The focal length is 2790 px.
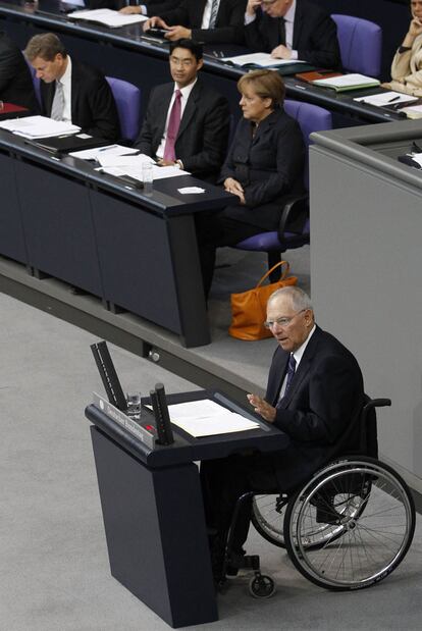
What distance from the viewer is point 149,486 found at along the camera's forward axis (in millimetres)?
9211

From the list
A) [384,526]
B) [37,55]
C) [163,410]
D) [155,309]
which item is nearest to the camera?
[163,410]

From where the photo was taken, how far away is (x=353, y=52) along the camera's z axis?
1725 centimetres

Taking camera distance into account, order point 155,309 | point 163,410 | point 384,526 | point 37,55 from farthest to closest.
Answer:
point 37,55, point 155,309, point 384,526, point 163,410

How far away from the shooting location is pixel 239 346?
13.8 m

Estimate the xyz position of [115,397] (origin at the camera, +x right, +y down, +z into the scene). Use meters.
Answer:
(-0.33, 0.28, 9.56)

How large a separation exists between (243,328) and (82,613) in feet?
13.6

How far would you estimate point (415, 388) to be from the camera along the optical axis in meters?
10.9

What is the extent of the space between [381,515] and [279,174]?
3336 mm

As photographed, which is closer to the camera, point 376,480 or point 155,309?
point 376,480

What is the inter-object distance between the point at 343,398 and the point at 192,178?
15.9ft

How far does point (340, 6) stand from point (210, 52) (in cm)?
243

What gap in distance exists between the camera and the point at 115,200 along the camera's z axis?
1402cm

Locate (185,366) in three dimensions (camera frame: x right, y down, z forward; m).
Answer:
(-0.13, 0.25, 13.96)

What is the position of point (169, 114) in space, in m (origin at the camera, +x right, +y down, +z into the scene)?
(-0.23, -1.11, 15.49)

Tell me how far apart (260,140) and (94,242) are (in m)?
1.04

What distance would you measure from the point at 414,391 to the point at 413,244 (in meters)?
0.65

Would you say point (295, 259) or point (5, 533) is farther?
point (295, 259)

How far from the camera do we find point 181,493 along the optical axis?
30.2ft

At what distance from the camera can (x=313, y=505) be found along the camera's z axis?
9.79 meters

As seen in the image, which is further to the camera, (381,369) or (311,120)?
(311,120)

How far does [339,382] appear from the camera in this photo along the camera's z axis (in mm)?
9531

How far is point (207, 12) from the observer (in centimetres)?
1945
